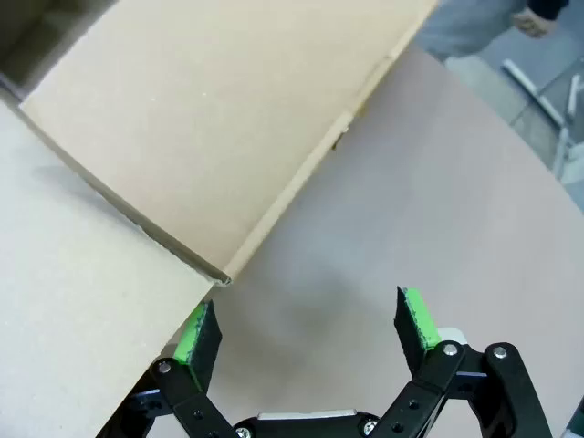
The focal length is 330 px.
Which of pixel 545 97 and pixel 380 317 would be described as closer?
pixel 380 317

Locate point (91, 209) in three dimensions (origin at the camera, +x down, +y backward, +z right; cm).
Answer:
(-0.8, -12.9, -9.0)

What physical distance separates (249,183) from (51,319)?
0.10 meters

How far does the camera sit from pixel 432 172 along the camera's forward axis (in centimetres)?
26.9

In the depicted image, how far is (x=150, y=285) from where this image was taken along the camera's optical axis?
12.6cm

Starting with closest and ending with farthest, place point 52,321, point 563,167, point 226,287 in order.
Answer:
point 52,321 → point 226,287 → point 563,167

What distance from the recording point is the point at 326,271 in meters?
0.25

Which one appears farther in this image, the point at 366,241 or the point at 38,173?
the point at 366,241

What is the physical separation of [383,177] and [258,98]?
0.516ft

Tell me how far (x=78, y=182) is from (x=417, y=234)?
243mm

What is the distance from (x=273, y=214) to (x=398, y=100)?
19.9cm

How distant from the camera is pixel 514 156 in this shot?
0.28 metres

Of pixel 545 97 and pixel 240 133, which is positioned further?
pixel 545 97

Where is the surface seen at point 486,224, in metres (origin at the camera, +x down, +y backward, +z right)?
(-0.003, -0.272, 0.180)

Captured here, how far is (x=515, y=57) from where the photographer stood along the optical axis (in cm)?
136.6

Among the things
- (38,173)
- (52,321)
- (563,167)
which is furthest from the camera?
(563,167)

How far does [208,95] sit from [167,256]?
0.229 ft

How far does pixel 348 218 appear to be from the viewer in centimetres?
25.6

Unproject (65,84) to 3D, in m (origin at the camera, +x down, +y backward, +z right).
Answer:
(-0.059, -0.105, -0.094)

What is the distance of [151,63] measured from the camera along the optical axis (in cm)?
11.8

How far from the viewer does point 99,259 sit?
4.84 inches

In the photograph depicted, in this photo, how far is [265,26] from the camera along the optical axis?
132mm

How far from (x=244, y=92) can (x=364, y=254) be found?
0.17 metres
